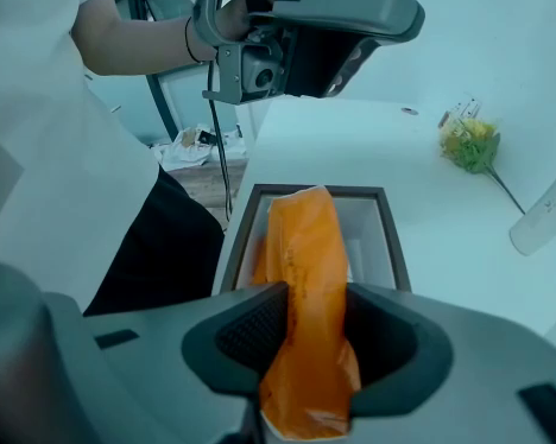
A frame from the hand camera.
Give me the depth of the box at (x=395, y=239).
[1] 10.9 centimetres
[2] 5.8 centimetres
1
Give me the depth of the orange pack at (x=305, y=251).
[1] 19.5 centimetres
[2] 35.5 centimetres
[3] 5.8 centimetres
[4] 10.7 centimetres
4
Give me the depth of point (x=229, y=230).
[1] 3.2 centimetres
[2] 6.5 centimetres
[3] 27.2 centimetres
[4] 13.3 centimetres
3
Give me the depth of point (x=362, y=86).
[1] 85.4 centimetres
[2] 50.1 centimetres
2
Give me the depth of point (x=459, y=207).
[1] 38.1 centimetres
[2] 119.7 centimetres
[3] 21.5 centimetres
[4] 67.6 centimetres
3
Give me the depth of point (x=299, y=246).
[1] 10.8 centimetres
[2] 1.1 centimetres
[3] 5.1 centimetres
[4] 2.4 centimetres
1
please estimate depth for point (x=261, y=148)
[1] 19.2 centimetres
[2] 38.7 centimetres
2
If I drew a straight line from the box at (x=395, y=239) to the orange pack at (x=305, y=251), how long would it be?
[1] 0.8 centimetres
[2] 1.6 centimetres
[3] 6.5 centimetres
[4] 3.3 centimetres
3
